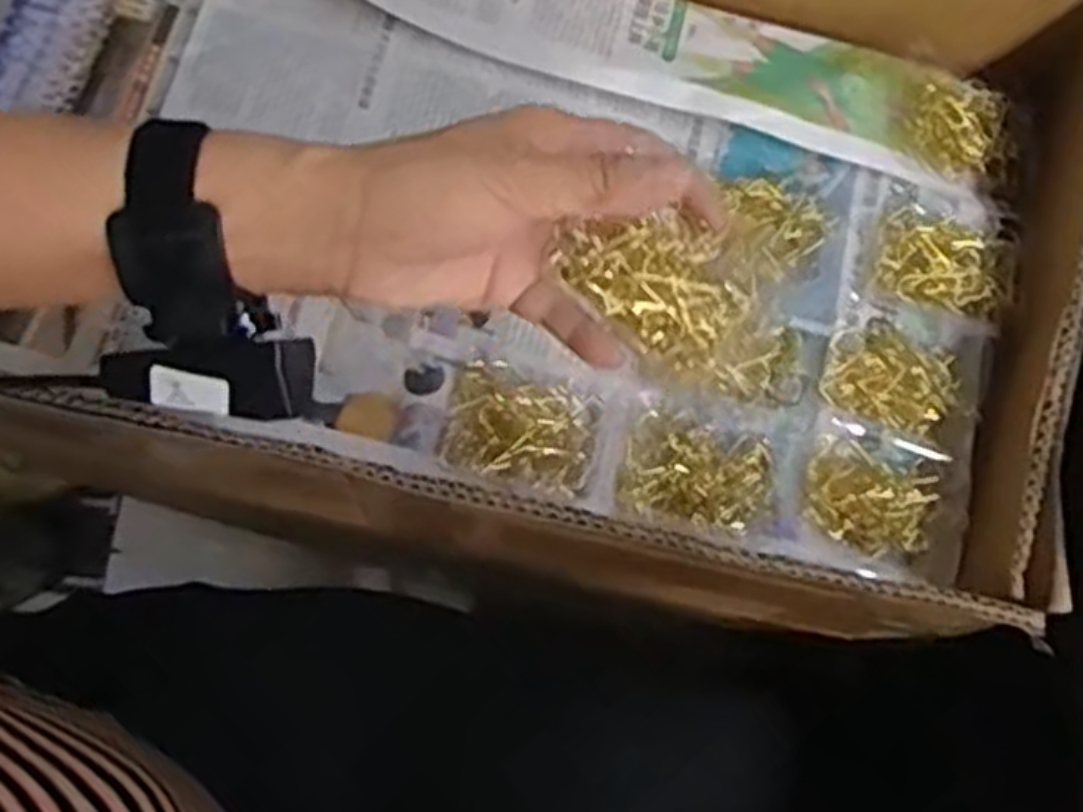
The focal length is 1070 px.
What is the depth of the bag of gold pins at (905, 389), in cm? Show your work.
Edges: (827, 347), (972, 416)
Real span ≈ 7.6 cm
Apparent span = √((972 − 827)² + (416 − 347)²) = 161 px
Distance = focal length × real span / apparent span = 1070 × 7.6 / 161 = 50.5 cm
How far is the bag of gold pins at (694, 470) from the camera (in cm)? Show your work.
Edges: (624, 451), (773, 491)
Real span ≈ 7.1 cm
Apparent span = √((773 − 624)² + (491 − 451)²) = 154 px
Distance = focal length × real span / apparent span = 1070 × 7.1 / 154 = 49.3 cm
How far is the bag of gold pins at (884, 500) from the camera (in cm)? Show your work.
Edges: (803, 469), (935, 518)
Real span ≈ 6.5 cm
Apparent span = √((935 − 803)² + (518 − 469)²) = 141 px
Distance = focal length × real span / apparent span = 1070 × 6.5 / 141 = 49.3 cm
